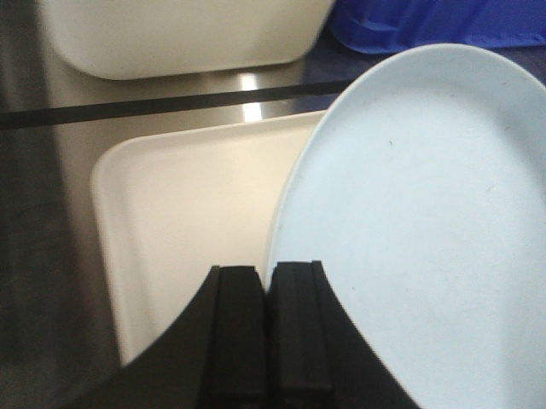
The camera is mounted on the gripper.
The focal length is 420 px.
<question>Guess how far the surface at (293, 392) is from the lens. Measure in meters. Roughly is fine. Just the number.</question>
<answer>0.07</answer>
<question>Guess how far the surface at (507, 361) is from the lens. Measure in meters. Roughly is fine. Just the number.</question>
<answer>0.17</answer>
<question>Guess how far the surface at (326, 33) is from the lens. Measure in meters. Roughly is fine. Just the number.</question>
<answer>0.44</answer>
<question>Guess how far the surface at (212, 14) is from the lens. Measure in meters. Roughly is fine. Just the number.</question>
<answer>0.31</answer>
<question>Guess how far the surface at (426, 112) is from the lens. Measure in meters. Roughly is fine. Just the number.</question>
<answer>0.17</answer>
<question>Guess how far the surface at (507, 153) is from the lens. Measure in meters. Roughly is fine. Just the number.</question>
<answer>0.19</answer>
